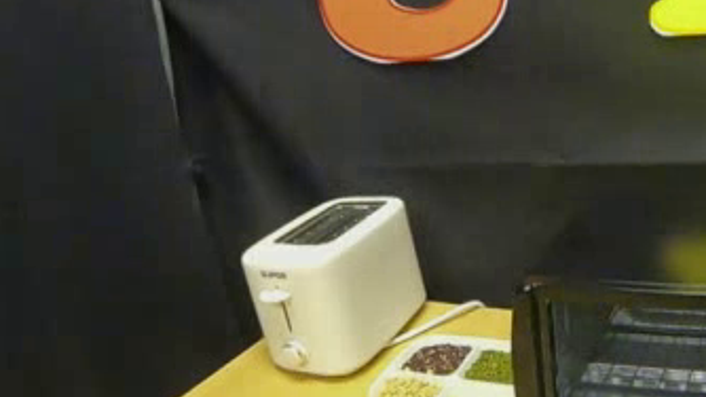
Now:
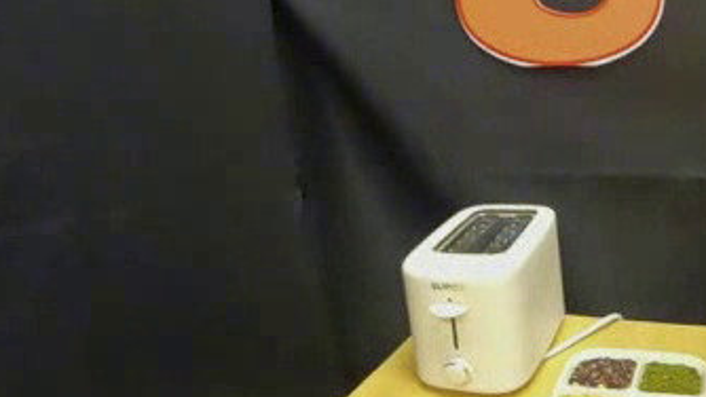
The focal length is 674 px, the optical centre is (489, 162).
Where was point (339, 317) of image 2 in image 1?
[237, 304]
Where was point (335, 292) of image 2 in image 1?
[231, 281]
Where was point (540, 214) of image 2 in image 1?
[387, 205]
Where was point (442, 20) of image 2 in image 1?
[310, 23]
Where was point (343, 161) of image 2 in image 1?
[238, 160]
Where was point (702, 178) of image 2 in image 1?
[557, 164]
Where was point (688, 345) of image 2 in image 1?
hidden
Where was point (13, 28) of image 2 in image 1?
out of view
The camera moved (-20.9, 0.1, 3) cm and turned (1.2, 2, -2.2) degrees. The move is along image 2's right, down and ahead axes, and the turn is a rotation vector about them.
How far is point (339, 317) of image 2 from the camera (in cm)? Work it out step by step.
In image 1: (237, 304)
Lens distortion: too large to triangulate
Depth by eye ≈ 98.8 cm
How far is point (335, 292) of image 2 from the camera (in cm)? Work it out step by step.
In image 1: (231, 281)
Lens distortion: too large to triangulate
Depth by eye ≈ 97.8 cm
